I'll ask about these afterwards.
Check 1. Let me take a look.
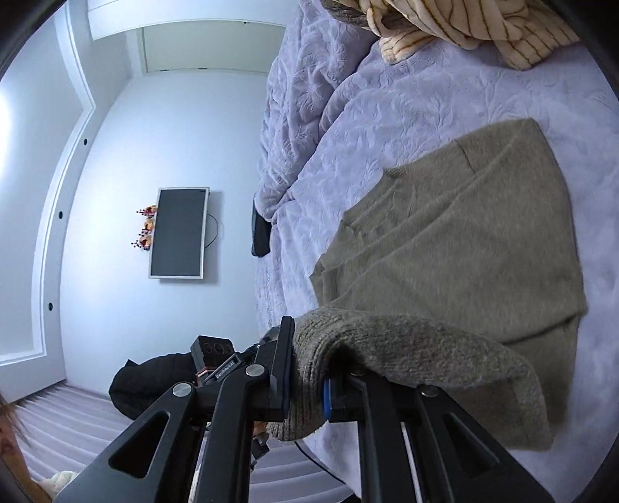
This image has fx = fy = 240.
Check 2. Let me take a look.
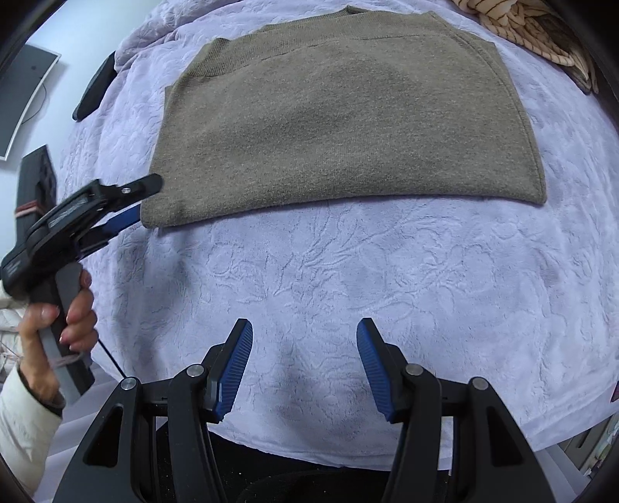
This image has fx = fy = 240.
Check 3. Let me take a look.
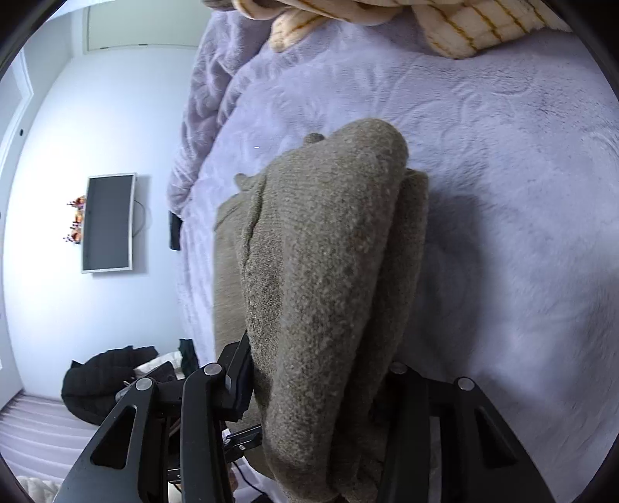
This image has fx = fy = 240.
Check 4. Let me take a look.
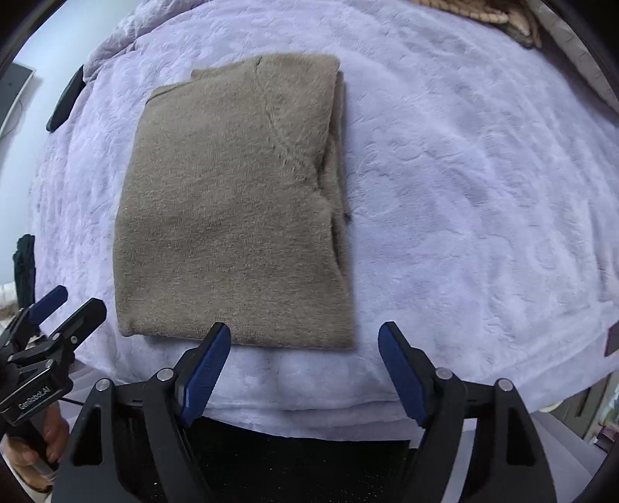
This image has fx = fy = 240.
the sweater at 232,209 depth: 144 millimetres
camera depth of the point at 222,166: 145 millimetres
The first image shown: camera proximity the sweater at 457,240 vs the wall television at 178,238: the sweater
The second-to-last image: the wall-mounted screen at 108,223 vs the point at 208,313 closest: the point at 208,313
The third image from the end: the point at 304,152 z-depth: 178 millimetres
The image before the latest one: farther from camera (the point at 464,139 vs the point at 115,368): the point at 115,368
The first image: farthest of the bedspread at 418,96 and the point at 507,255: the bedspread at 418,96
